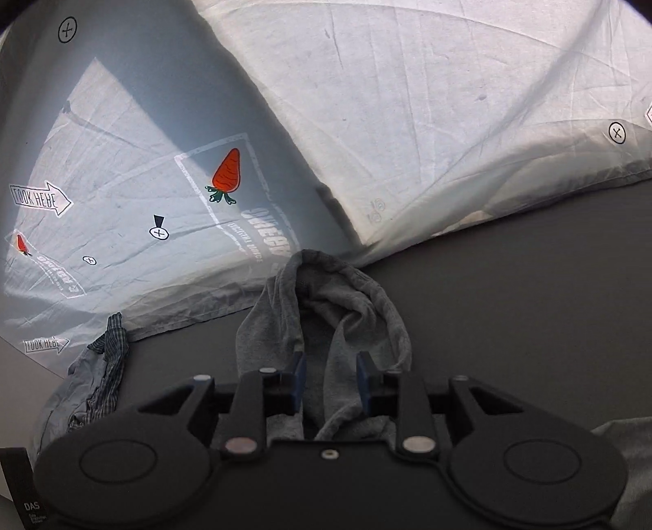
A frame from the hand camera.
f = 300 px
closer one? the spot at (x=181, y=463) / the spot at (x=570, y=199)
The spot at (x=181, y=463).

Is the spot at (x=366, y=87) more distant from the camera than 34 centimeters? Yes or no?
No.

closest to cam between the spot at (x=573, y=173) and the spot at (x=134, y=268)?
The spot at (x=573, y=173).

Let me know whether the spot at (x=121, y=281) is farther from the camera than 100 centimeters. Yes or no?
No.

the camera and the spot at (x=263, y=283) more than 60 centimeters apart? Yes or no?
No.

